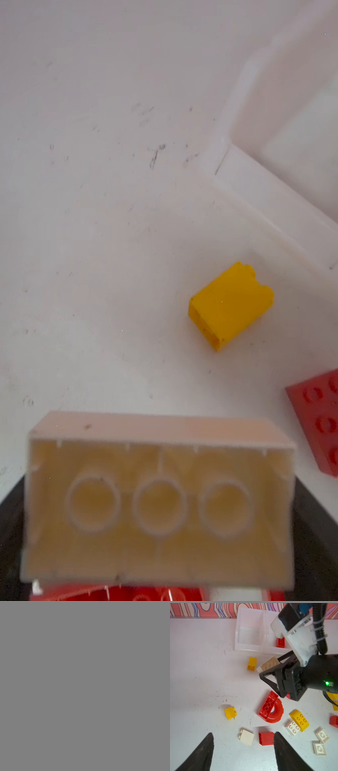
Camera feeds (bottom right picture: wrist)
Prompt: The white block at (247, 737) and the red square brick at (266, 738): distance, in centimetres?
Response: Approximately 5.8cm.

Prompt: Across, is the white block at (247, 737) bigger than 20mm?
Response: Yes

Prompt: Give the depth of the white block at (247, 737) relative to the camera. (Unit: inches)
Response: I'd estimate 11.4in.

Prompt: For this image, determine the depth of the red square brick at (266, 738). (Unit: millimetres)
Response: That's 278mm.

